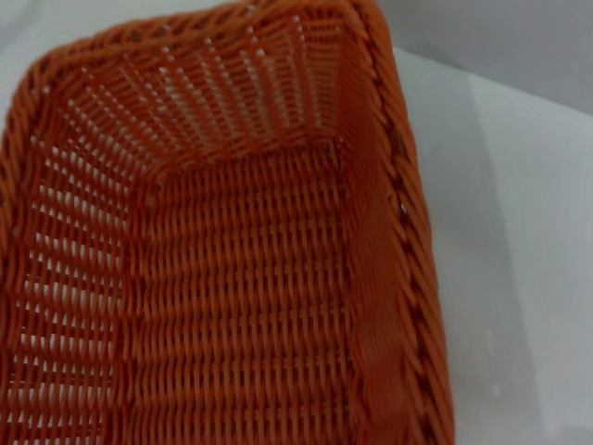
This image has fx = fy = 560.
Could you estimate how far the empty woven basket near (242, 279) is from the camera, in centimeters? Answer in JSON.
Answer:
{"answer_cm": 32.6}
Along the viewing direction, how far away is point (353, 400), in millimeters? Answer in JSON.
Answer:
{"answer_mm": 283}
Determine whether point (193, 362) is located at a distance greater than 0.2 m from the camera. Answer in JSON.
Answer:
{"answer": true}
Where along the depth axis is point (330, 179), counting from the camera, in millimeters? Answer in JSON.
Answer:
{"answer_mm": 335}
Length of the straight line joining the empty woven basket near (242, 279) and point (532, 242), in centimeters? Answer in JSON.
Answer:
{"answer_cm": 15.9}
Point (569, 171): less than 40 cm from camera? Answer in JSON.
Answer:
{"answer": true}
